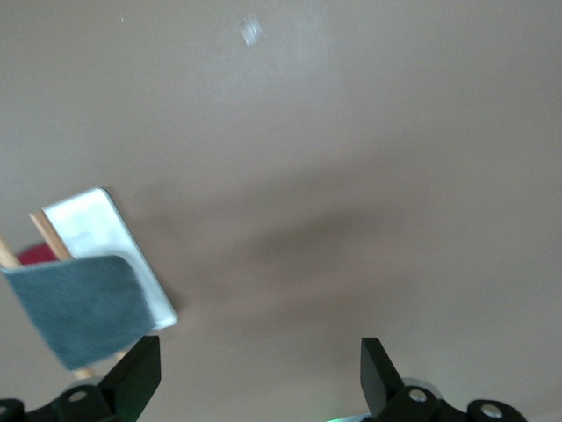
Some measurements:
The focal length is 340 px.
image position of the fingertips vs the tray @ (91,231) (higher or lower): Lower
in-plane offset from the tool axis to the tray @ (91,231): Left 0.279 m; up 0.006 m
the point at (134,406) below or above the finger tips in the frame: Below
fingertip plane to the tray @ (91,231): 0.346 m
